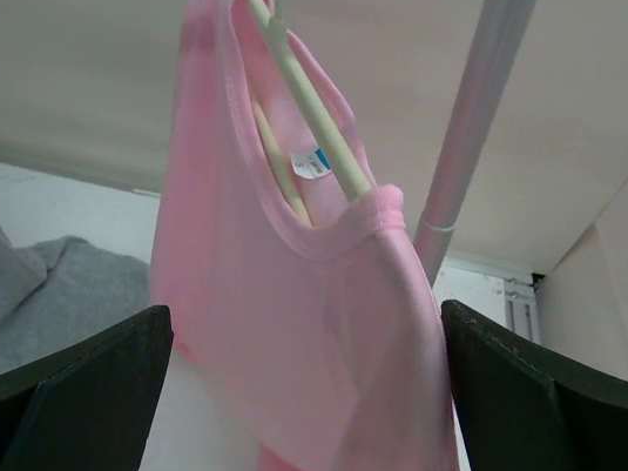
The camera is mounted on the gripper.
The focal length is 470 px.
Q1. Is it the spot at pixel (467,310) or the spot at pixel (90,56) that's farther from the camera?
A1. The spot at pixel (90,56)

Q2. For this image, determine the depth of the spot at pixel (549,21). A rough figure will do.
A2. 21 inches

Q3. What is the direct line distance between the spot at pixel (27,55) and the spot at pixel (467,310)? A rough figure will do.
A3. 32 inches

